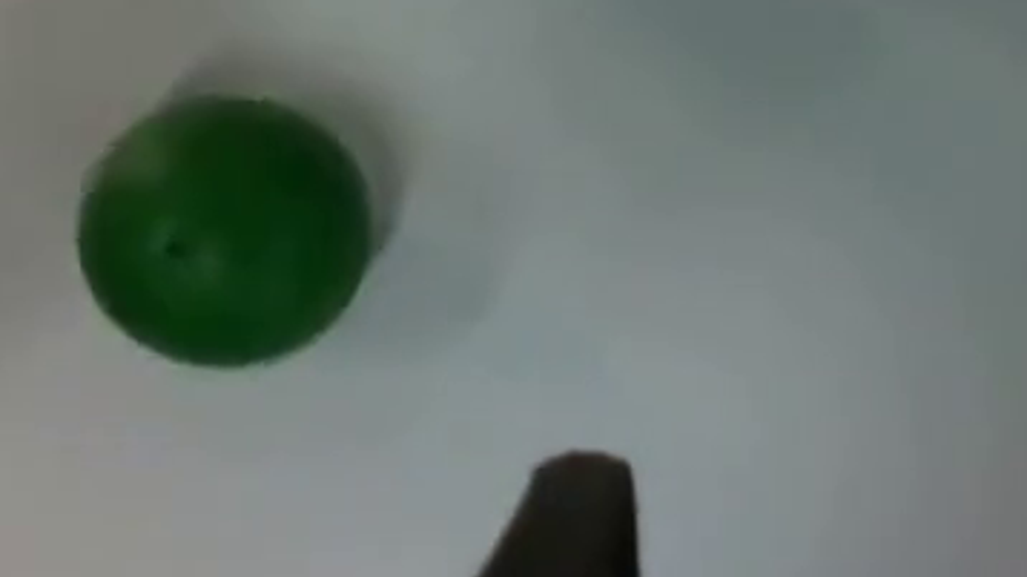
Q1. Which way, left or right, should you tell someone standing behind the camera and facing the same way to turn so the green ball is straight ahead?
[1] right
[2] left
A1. [2] left

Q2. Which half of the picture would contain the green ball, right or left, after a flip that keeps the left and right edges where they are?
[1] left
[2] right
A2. [1] left

